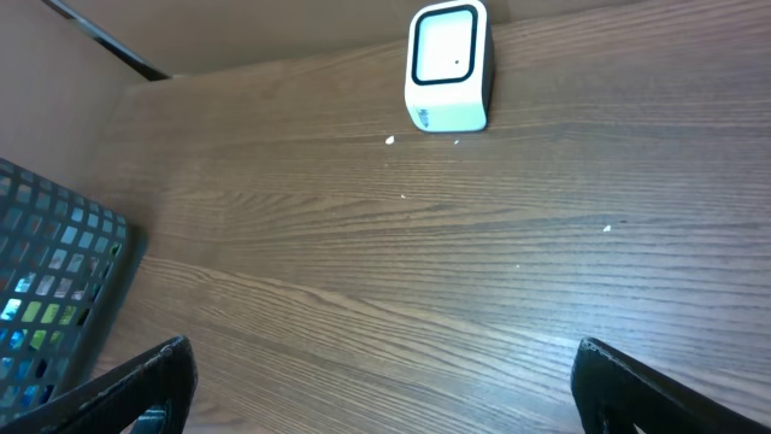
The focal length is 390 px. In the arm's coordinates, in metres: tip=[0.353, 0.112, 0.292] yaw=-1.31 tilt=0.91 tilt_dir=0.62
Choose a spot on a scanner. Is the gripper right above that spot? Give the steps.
Scanner: pixel (448, 65)
Where the gripper would land: (521, 376)
Error right in the image ≈ -0.030 m
Error up in the image ≈ 0.311 m
Image right, in the arm's axes = (cos(yaw), sin(yaw)) = (cos(-1.31), sin(-1.31)) = (0.258, -0.966)
Image up, in the arm's axes = (-sin(yaw), cos(yaw)) = (0.966, 0.258)
Move = error right · image right + error up · image up = -0.030 · (0.258, -0.966) + 0.311 · (0.966, 0.258) = (0.293, 0.109) m
New position = tip + move = (0.353, 0.112) + (0.293, 0.109) = (0.646, 0.221) m
Distance to move = √(0.293² + 0.109²) = 0.313 m
Lined up (within 0.02 m)? 0.313 ≥ 0.02, so no
